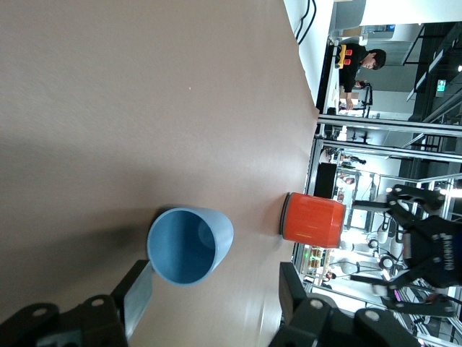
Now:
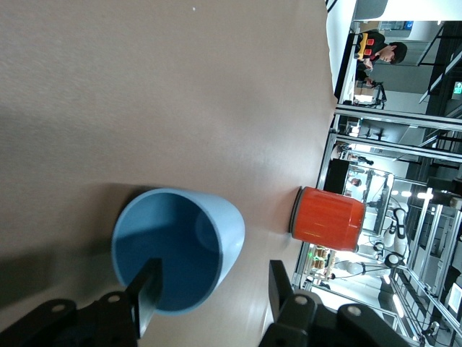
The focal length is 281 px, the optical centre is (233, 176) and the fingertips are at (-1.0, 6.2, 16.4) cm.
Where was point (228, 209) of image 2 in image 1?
[220, 218]
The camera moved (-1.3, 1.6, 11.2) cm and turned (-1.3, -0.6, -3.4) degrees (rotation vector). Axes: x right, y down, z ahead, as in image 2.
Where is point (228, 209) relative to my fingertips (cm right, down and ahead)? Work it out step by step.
Match in image 1: (220, 218)
Lens distortion: small
Without the rotation = (220, 218) rotated by (1.3, 0.6, 3.4) degrees = (221, 211)
Shift in x = 221 - 228 = -7 px, too small to triangulate
Depth by eye ≈ 22.5 cm
Right of the camera = (x - centre x) · depth / focal length = (228 - 233) · 22.5 / 281 = -0.4 cm
Down from the camera = (y - centre y) · depth / focal length = (209 - 176) · 22.5 / 281 = 2.6 cm
From the fingertips = (right, down, depth) - fingertips = (-0.4, 2.6, 22.5) - (-1.0, 6.2, 16.4) = (0.6, -3.6, 6.1) cm
Between the fingers? no
